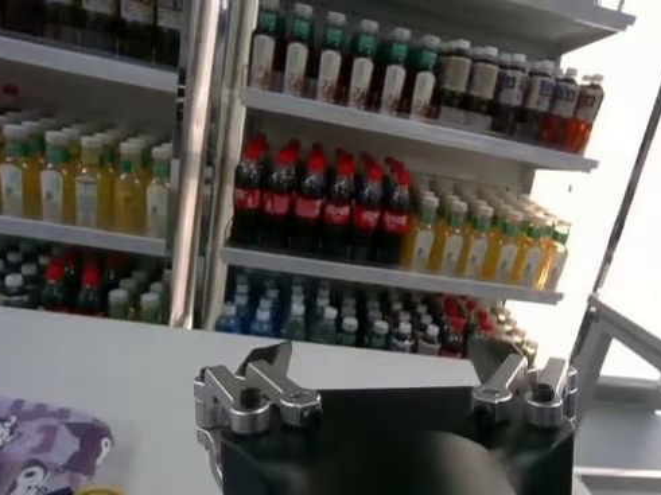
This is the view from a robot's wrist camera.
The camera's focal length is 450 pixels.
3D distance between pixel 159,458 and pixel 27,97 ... 4.2 ft.
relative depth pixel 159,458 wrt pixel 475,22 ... -2.8 ft.
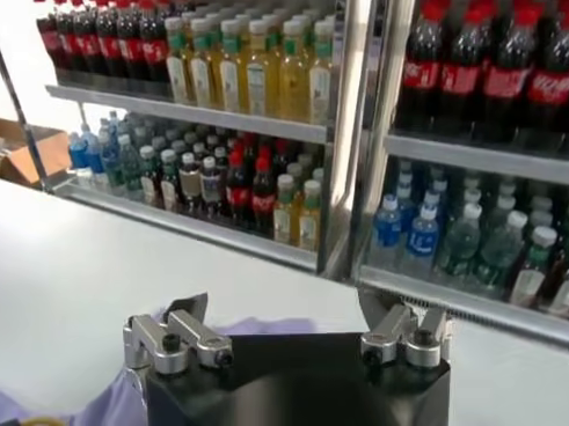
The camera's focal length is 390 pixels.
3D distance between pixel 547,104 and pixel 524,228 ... 0.9 ft.
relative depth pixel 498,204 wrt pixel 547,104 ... 0.5 ft.
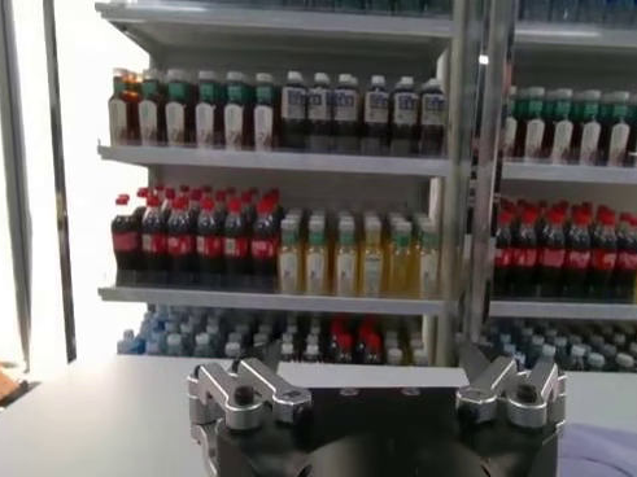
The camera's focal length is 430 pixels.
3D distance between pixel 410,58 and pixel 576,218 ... 2.1 ft.
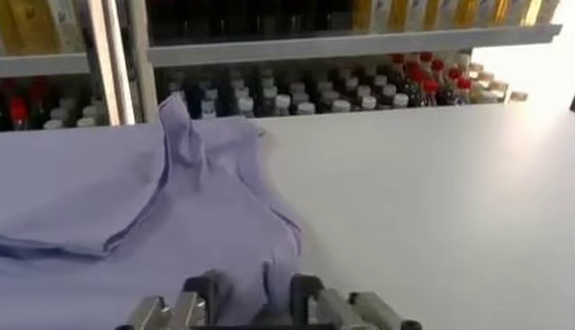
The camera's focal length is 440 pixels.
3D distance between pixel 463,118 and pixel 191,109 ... 2.4 ft.
